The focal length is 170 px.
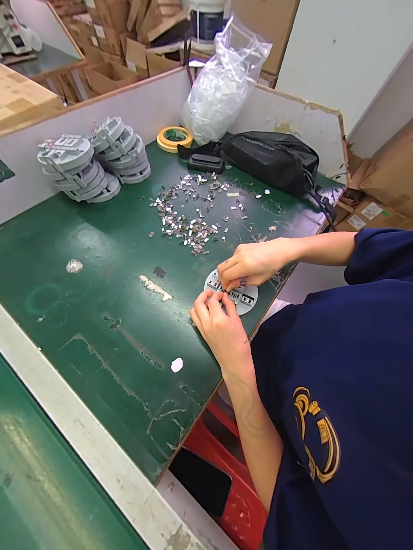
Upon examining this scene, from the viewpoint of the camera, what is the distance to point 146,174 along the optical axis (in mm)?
489

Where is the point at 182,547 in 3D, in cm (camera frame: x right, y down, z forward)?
(-2.8, 31.9, 20.5)

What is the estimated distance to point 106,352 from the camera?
293 mm

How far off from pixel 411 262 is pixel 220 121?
0.565 metres

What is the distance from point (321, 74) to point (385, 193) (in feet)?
2.555

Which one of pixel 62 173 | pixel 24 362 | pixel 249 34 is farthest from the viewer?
pixel 249 34

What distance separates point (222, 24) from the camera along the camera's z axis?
113.7cm

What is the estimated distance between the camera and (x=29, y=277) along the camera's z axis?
34.0 centimetres

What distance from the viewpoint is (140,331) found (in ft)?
1.018

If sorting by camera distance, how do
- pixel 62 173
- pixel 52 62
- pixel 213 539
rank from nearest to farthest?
pixel 213 539
pixel 62 173
pixel 52 62

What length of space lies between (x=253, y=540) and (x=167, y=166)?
95.7cm

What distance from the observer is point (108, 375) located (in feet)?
0.911

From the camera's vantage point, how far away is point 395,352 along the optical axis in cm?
16.7

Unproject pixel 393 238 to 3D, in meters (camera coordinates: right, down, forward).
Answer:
(0.294, -0.058, 0.275)

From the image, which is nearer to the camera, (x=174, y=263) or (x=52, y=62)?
(x=174, y=263)

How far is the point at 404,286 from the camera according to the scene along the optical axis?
0.194 m

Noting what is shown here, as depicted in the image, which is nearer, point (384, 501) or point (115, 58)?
point (384, 501)

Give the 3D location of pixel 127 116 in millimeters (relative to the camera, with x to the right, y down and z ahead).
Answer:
(-229, -457, 503)

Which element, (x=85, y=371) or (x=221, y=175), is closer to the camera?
(x=85, y=371)

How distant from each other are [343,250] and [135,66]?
7.605 feet

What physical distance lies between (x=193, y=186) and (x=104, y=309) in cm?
38.2

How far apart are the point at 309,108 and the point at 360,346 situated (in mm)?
589

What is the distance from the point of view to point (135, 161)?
43.8cm
